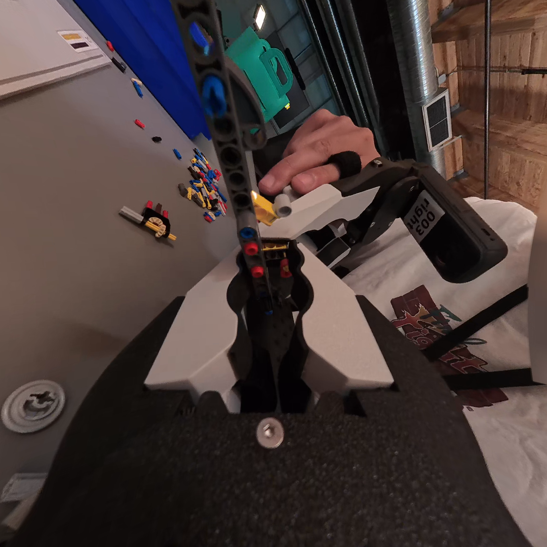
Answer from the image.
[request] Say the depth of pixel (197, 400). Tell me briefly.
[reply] 64 mm from the camera.
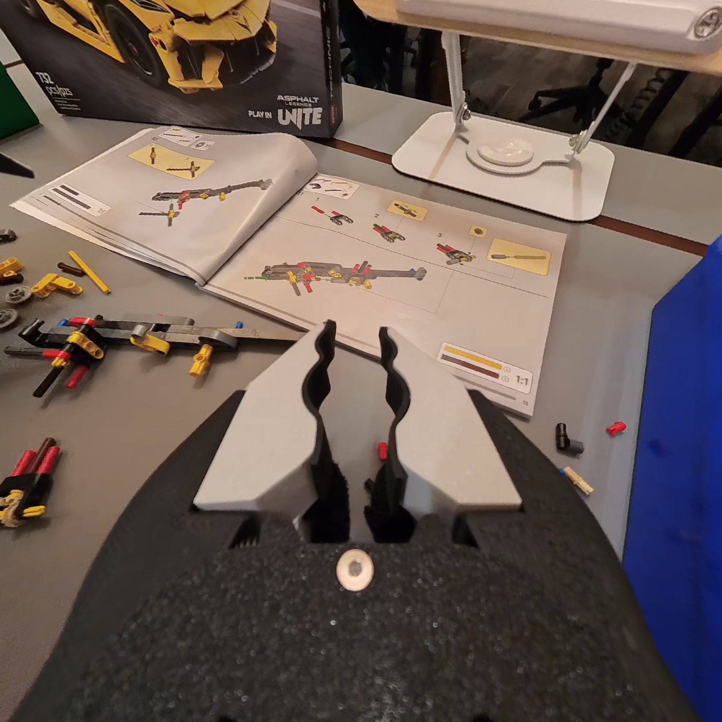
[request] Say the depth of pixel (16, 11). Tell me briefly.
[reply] 329 mm from the camera.
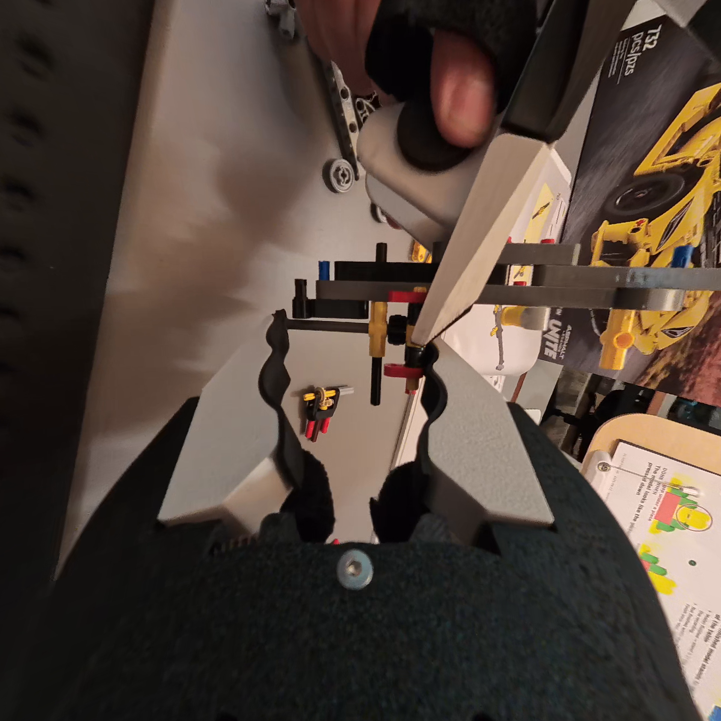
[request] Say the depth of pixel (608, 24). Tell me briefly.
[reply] 68 mm from the camera.
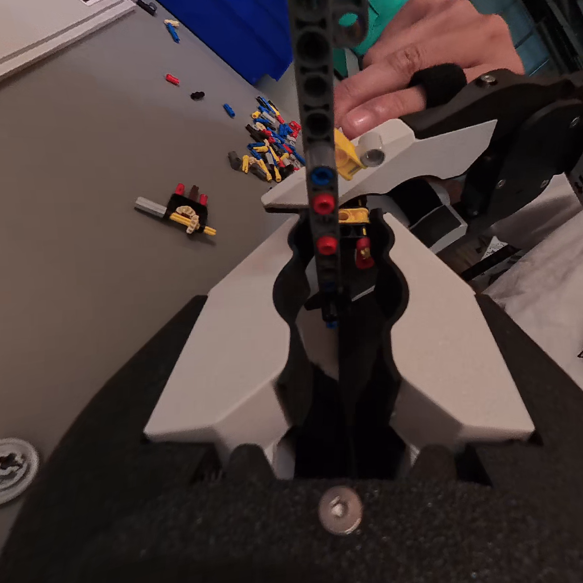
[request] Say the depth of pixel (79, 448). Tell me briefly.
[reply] 70 mm from the camera.
